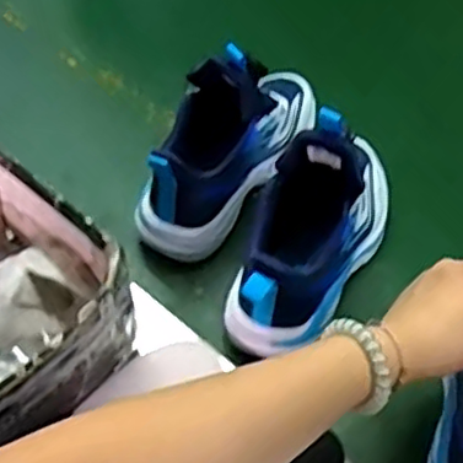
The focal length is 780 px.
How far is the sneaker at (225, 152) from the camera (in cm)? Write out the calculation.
Edge pixels: (290, 72), (152, 250)
Actual size across the view ≈ 19.3 cm
Apparent size = √((290 - 152)² + (250 - 72)²) = 225 px
Depth = focal length · actual size / apparent size = 780 · 19.3 / 225 = 66.9 cm
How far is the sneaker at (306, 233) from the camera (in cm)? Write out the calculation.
Edge pixels: (365, 139), (249, 357)
Actual size across the view ≈ 19.5 cm
Apparent size = √((365 - 249)² + (357 - 139)²) = 247 px
Depth = focal length · actual size / apparent size = 780 · 19.5 / 247 = 61.6 cm
